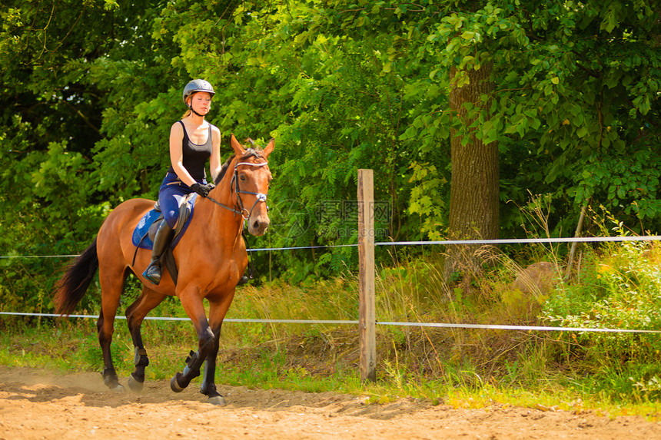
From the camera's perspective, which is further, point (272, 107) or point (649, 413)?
point (272, 107)

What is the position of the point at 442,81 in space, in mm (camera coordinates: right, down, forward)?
(1538, -1903, 17859)

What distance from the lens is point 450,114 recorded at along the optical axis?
54.3 feet

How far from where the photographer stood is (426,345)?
49.4 feet

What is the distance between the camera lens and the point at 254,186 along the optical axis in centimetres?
1212

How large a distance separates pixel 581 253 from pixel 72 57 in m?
21.2

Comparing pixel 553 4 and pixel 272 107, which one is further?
pixel 272 107

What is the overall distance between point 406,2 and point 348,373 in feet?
14.8

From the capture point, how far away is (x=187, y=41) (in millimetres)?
22781

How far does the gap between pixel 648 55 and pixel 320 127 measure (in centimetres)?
744

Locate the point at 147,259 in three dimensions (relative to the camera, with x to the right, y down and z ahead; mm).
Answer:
(-2016, 433, 14344)

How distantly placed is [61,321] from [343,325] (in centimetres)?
992

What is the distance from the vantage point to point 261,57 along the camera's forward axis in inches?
746

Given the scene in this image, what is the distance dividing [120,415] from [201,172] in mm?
3724

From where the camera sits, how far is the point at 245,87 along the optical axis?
79.3 ft

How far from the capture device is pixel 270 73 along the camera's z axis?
2264cm

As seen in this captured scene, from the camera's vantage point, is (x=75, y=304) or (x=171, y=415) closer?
(x=171, y=415)

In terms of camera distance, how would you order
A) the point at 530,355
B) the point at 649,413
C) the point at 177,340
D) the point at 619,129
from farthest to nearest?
the point at 177,340
the point at 619,129
the point at 530,355
the point at 649,413

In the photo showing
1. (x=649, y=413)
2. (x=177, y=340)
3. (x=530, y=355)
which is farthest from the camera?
(x=177, y=340)

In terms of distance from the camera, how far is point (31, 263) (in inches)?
1080

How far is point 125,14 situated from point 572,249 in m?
18.0

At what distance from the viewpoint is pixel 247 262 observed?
44.9 ft

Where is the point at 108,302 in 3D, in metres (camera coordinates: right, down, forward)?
(-2.73, 1.01, 16.02)
